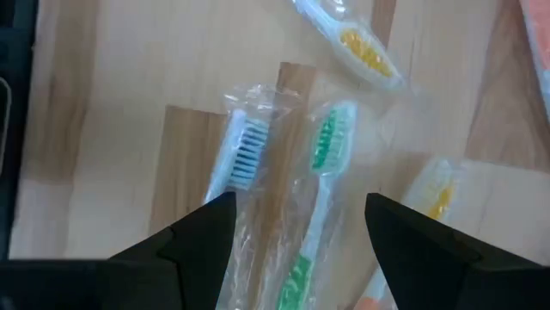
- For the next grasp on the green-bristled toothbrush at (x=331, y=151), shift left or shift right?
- Easy: right.
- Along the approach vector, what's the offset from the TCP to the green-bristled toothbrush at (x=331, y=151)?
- 0.014m in the pointing direction.
